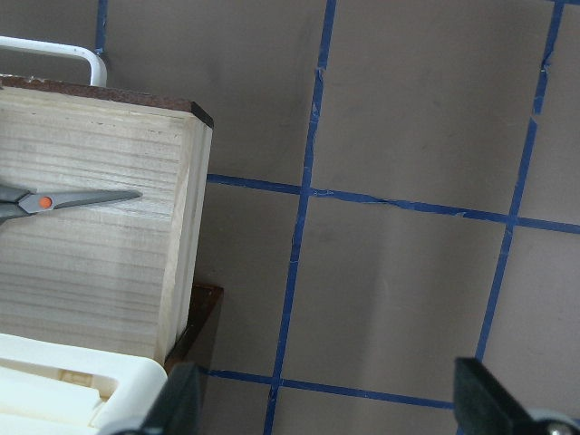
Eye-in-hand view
left-right and up-down from the tool axis to the scissors: 252mm to the left / 51mm up
approach-axis distance from the jaw tips to the scissors: 214mm
